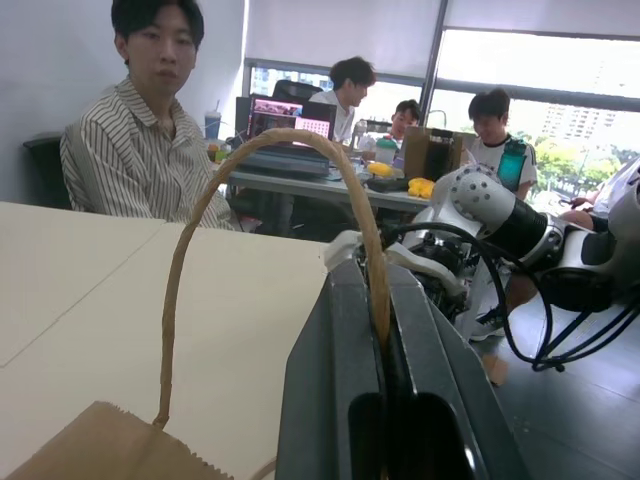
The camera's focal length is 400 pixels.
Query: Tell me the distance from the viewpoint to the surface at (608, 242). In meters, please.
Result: about 0.355 meters
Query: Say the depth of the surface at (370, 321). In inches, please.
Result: about 2.6 inches
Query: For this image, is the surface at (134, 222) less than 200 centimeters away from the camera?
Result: yes
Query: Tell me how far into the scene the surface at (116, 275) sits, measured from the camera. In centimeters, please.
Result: about 54.1 centimeters
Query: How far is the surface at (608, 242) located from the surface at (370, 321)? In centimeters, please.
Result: about 38.6 centimeters
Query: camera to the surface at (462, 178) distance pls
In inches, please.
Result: about 15.5 inches
